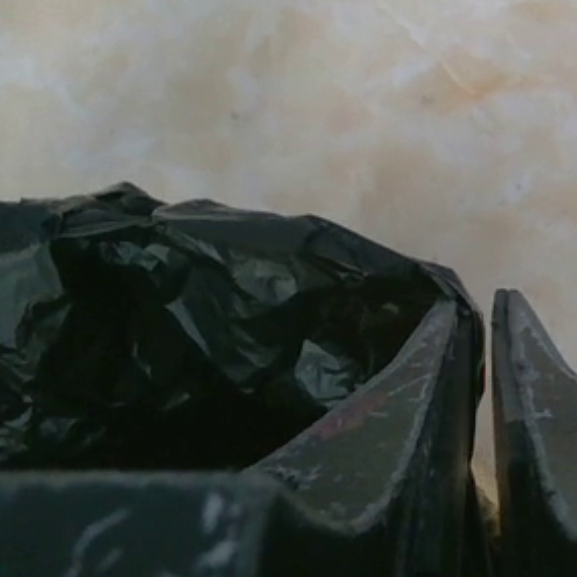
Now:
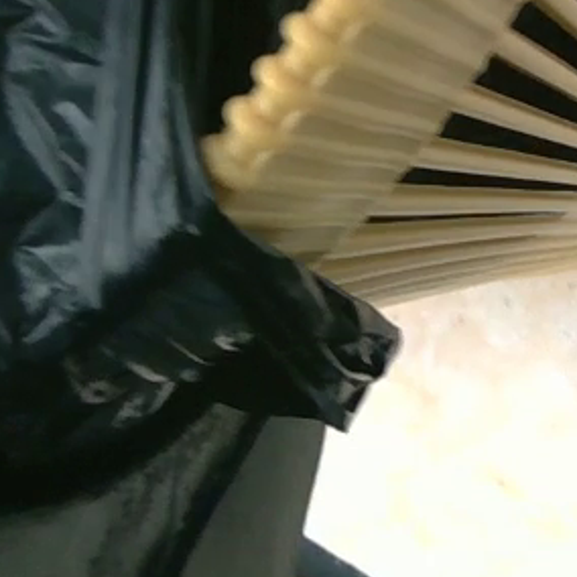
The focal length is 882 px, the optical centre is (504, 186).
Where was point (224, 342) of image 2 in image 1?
on the gripper
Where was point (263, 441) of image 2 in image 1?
on the gripper
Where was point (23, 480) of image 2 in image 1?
on the gripper
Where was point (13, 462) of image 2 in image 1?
on the gripper
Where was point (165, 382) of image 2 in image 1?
on the gripper
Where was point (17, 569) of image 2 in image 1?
on the gripper
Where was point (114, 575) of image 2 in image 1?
on the gripper
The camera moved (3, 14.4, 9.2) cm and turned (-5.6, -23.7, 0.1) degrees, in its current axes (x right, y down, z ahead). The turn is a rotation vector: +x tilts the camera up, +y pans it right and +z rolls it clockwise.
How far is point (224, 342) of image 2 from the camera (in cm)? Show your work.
In image 1: it moves with the camera, so can't triangulate
Depth by eye ≈ 8.3 cm
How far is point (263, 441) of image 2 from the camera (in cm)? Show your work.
In image 1: it moves with the camera, so can't triangulate
Depth by eye ≈ 10.6 cm
